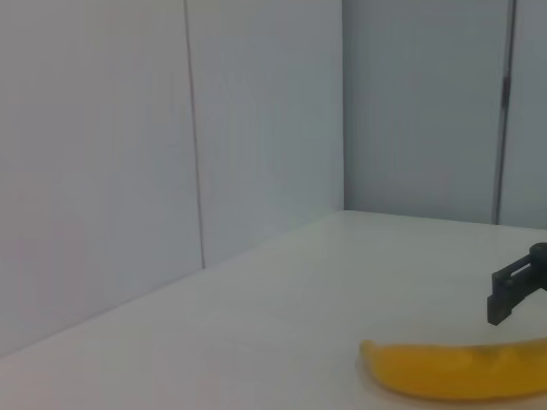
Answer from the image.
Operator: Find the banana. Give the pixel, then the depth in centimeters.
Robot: 454,371, 45.6 centimeters
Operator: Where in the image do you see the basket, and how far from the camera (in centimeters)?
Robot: not visible
